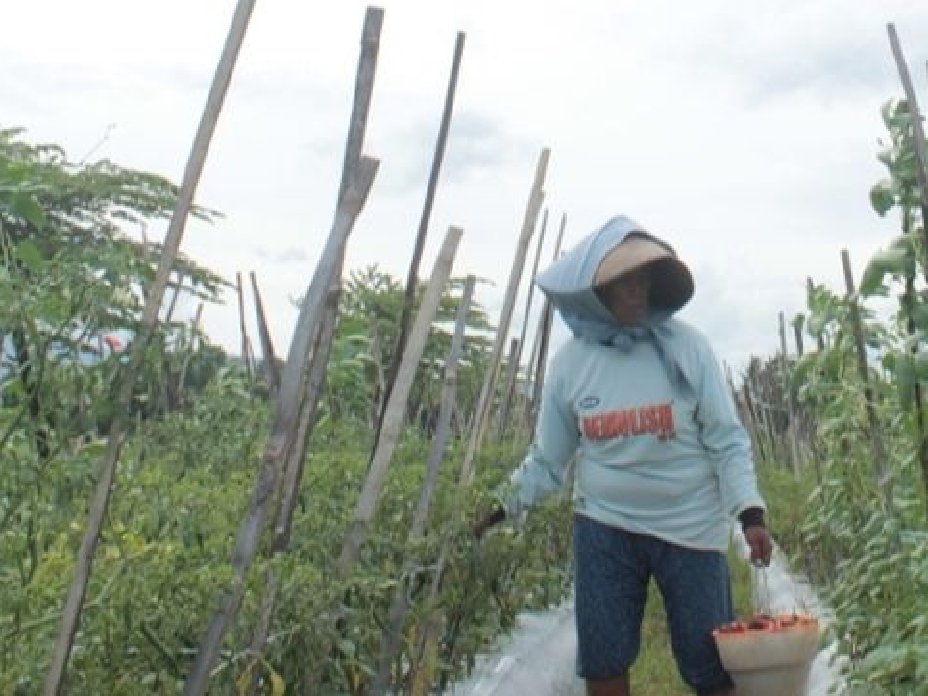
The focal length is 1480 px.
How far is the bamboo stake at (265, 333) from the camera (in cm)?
392.0
